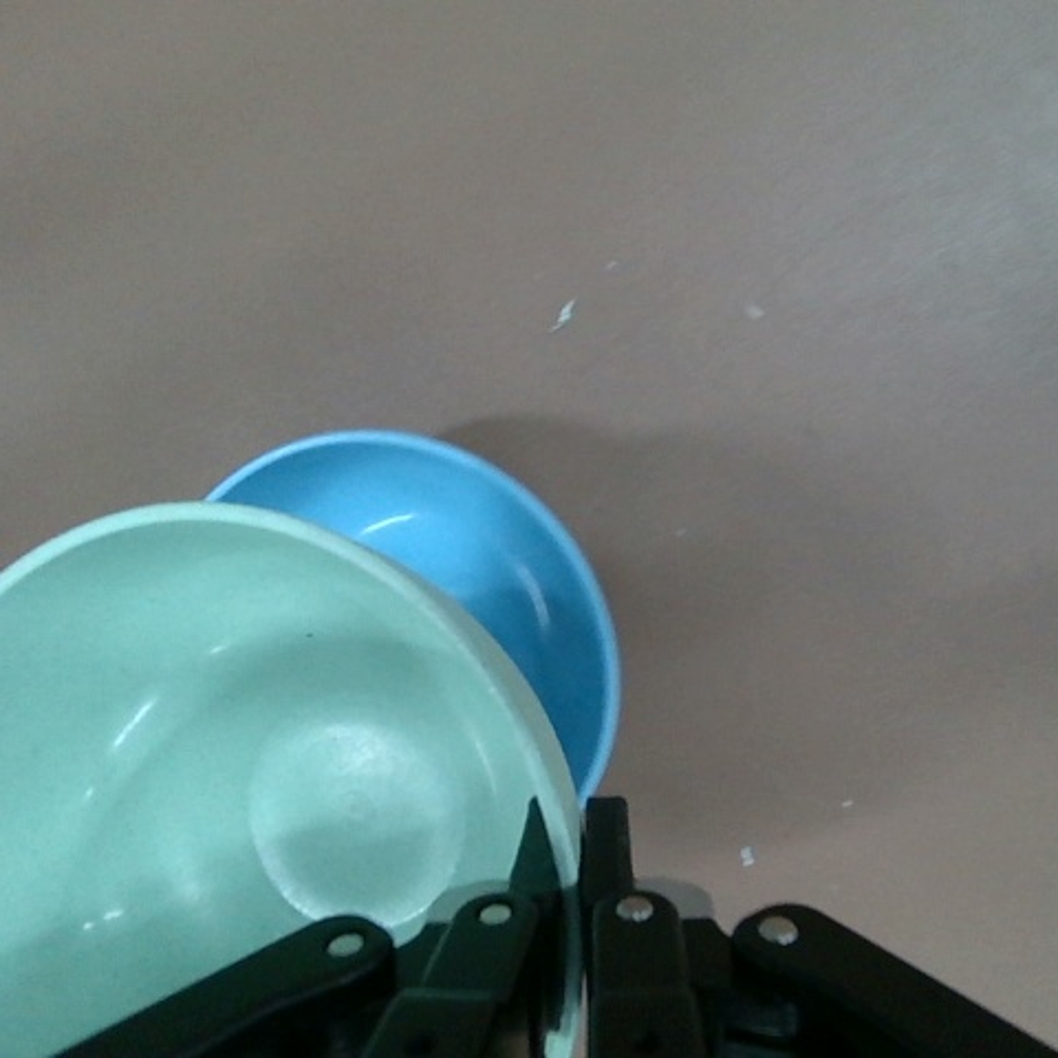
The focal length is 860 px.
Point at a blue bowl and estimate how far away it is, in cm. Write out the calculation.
Position in the image: (508, 563)
Edges: (302, 440), (619, 700)
Apparent size = sqrt((619 - 302)^2 + (700 - 440)^2) = 410 px
Real size: about 11.4 cm
Distance = focal length * real size / apparent size = 860 * 11.4 / 410 = 23.9 cm
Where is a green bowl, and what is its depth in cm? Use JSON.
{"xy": [195, 730], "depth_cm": 18.2}
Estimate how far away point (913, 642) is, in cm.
26.2
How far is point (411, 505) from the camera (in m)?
0.257
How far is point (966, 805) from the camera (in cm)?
26.4
